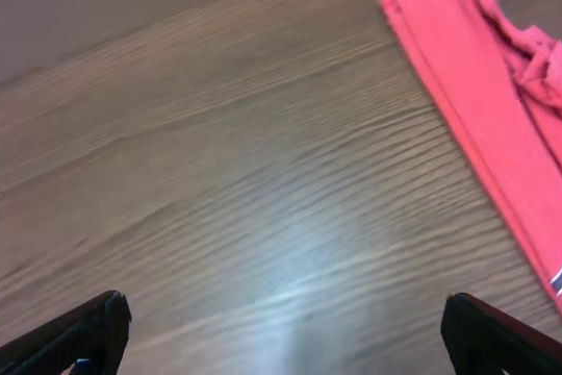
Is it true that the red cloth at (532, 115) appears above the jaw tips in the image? Yes.
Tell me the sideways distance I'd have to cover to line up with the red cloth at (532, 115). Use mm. Compared with the fingertips, the red cloth at (532, 115) sits off to the side by 232 millimetres to the right.
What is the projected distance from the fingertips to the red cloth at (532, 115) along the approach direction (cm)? Depth-wise, along the approach, the red cloth at (532, 115) lies in front of the fingers by 24.5 centimetres.
